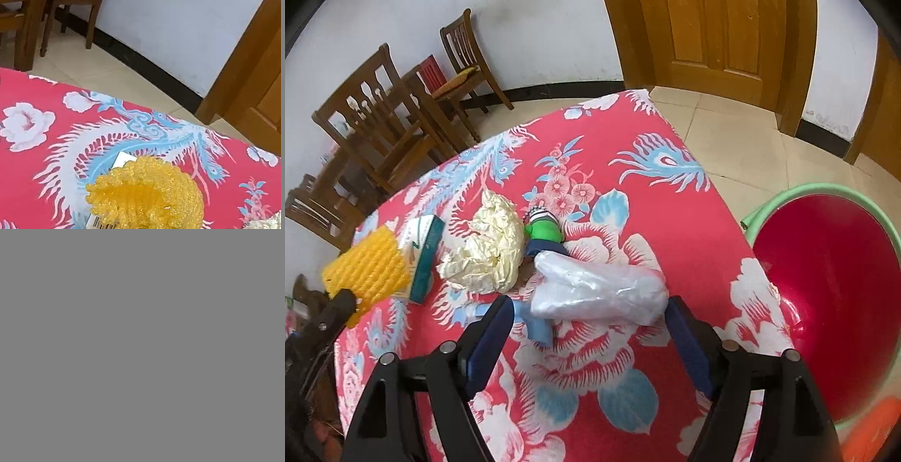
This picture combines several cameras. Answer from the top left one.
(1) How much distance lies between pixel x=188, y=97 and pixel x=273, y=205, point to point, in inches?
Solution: 50.6 inches
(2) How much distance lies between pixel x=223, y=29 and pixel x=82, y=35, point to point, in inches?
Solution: 45.0 inches
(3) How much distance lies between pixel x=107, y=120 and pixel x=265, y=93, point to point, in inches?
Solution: 54.3 inches
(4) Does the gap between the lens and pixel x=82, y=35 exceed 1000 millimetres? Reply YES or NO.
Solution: YES
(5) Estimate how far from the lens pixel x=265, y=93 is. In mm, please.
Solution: 1420 millimetres
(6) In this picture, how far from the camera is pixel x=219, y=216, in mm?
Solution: 235 millimetres
